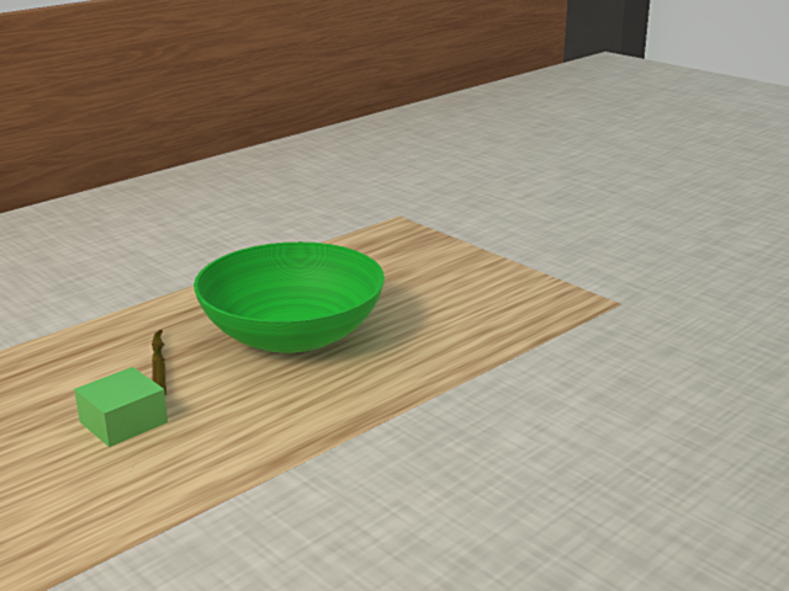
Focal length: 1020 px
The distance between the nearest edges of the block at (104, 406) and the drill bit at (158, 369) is 0.8 cm.
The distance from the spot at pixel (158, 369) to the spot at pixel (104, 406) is 8.5 cm.
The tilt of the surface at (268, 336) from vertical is 27 degrees.
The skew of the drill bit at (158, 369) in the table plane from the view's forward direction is 12 degrees.
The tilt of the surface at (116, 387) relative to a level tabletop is 0 degrees.
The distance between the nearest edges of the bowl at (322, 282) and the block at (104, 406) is 7.6 cm.
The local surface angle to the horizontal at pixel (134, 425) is 90 degrees.
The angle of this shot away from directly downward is 64 degrees.
